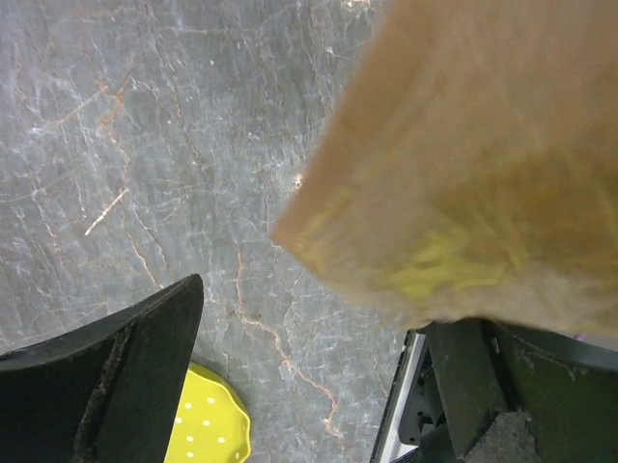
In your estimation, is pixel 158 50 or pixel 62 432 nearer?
pixel 62 432

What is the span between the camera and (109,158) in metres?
0.338

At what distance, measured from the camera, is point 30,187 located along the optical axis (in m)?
0.348

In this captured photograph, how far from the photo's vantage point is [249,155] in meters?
0.335

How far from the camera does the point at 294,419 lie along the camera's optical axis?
442 millimetres

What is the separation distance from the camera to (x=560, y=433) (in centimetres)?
6.6

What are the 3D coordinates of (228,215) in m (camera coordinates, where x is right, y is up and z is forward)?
(-0.081, 0.016, 0.355)

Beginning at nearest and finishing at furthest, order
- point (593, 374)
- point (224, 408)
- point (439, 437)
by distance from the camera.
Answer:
point (593, 374) < point (439, 437) < point (224, 408)

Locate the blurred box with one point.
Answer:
[463, 164]

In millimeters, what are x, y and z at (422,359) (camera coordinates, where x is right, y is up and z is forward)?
(115, -135, 401)

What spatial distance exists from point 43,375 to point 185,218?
30.7 cm

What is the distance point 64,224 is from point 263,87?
23.2 centimetres

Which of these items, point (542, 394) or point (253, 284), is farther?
point (253, 284)

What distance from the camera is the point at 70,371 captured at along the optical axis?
68 millimetres

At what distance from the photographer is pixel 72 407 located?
0.226 ft

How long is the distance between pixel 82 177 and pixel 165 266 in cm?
11.1

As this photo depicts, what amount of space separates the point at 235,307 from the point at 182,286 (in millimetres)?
273

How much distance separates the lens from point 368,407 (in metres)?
0.434
